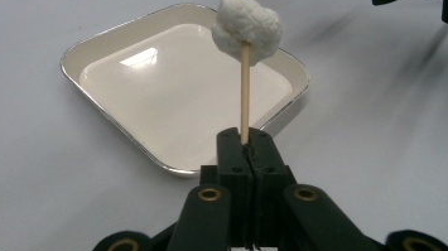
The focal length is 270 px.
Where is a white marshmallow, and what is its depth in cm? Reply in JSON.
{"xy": [247, 23], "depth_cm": 10.0}
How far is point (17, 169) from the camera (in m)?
0.16
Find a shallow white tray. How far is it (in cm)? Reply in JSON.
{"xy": [150, 70], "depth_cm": 22.5}
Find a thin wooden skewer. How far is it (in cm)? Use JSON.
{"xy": [245, 47], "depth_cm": 11.2}
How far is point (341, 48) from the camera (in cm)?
28.4
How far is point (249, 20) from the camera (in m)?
0.10
